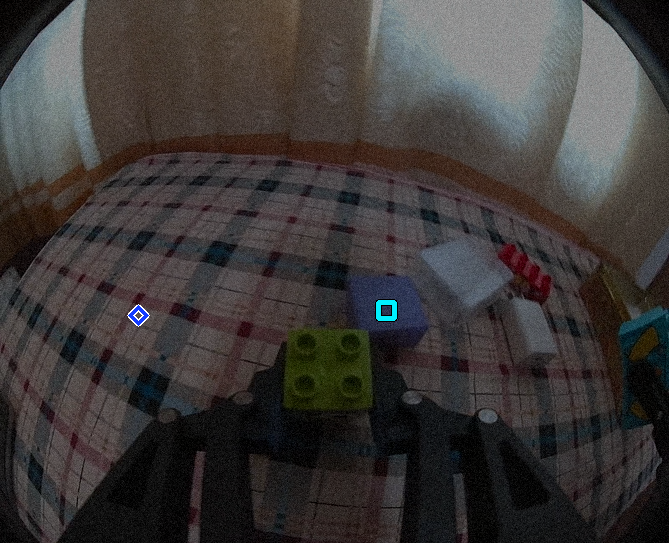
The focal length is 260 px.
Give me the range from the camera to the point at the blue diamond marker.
131 mm
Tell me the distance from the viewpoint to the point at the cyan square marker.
129 mm
